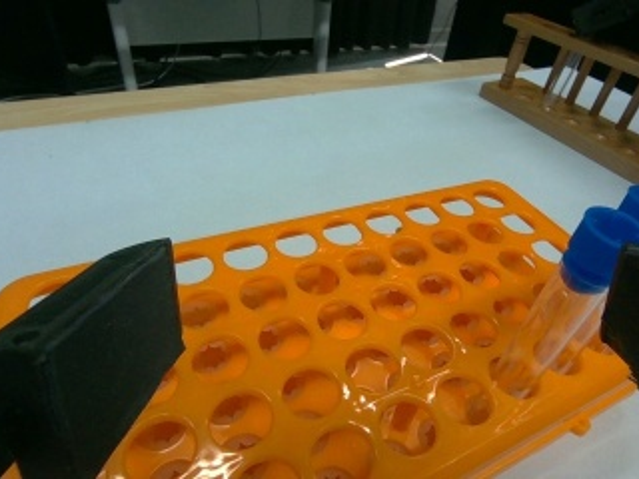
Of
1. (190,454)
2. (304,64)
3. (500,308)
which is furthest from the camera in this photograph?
(304,64)

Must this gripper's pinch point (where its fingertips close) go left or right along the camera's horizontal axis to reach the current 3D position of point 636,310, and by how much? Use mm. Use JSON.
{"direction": "right", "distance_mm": 40}

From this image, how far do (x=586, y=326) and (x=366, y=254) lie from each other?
0.089 metres

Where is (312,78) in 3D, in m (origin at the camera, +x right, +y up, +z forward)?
(-0.007, 0.191, 0.518)

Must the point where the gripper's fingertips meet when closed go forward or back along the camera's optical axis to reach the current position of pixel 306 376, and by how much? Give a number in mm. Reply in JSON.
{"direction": "forward", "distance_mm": 33}

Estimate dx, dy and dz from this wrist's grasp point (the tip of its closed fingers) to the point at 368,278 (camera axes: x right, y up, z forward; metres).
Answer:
(0.003, -0.008, 0.066)

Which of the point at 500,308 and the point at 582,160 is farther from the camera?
the point at 582,160

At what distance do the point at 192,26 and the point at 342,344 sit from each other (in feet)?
5.606

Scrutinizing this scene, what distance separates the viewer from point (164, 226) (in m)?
0.268

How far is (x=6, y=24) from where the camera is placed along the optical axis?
1.404 meters

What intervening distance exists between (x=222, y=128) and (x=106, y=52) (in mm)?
1918

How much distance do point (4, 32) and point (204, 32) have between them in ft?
1.996

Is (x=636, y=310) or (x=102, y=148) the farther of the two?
(x=102, y=148)

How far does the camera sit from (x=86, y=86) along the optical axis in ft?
5.906

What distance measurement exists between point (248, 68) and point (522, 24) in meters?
1.847

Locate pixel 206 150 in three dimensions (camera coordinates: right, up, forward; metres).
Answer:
(-0.085, 0.068, 0.337)

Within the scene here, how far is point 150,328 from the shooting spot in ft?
0.260

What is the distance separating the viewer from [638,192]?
0.381 ft

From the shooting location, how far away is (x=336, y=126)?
1.261 ft

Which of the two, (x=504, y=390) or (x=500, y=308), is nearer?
(x=504, y=390)

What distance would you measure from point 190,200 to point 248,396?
0.180 metres

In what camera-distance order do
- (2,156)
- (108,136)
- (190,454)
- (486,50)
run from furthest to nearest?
(486,50) > (108,136) > (2,156) > (190,454)

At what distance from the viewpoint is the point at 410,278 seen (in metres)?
0.180

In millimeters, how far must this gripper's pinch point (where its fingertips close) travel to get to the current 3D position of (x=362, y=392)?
49

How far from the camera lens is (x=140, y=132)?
1.146 ft

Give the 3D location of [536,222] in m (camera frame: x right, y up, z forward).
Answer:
(0.112, 0.009, 0.216)

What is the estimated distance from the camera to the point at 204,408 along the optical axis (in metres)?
0.133
